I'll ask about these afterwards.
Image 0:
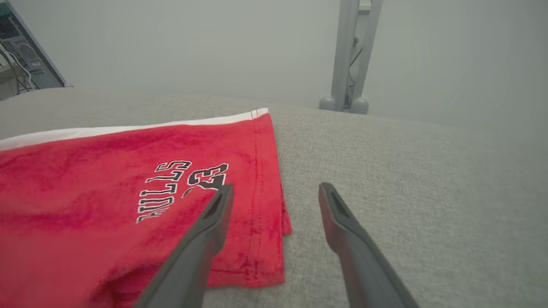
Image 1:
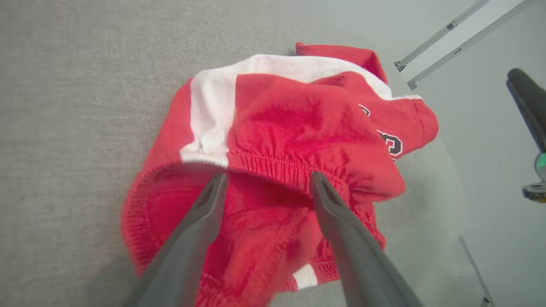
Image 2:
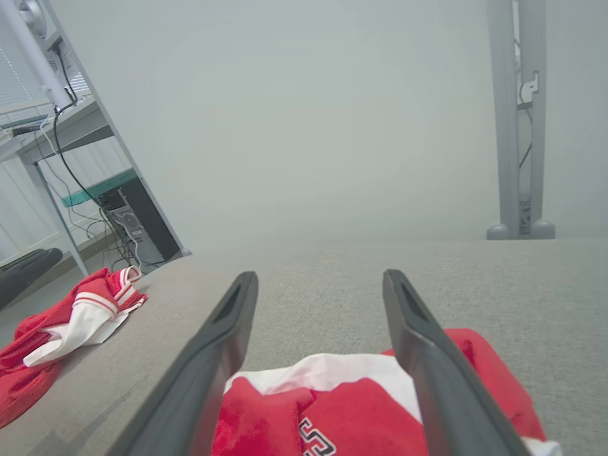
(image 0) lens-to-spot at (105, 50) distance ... 62 centimetres.
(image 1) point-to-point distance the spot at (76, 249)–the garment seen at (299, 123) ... 13 centimetres.
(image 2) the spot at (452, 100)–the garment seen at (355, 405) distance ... 56 centimetres.
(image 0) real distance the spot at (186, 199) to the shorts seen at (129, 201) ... 4 centimetres.
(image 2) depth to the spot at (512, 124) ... 53 centimetres.
